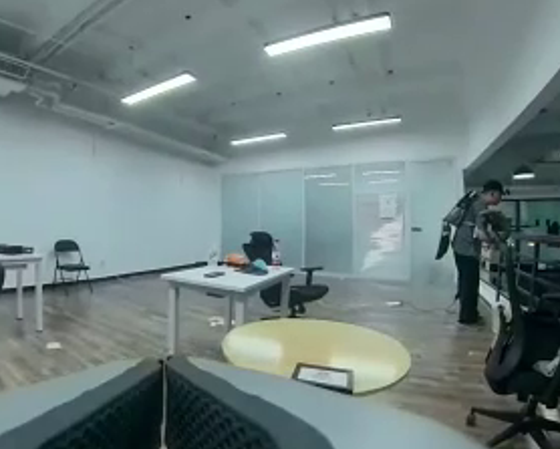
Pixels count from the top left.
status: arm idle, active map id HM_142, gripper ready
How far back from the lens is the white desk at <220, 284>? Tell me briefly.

That's 1.75m.

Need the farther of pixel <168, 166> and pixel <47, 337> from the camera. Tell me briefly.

Probably pixel <168, 166>.

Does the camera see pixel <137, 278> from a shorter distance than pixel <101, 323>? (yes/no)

no

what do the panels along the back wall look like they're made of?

they look like frosted glass.

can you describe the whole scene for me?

it's a big open office-like room with white walls, a wood-look floor and long bright ceiling lights. there are a few tables and black chairs around, with frosted glass panels along the back. someone in a cap is standing on the right side.

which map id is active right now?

it's HM_142

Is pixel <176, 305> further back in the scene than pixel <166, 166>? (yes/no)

no

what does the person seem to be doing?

they're standing off to the right with their head down, seemingly busy with something in front of them, but it's not clear what.

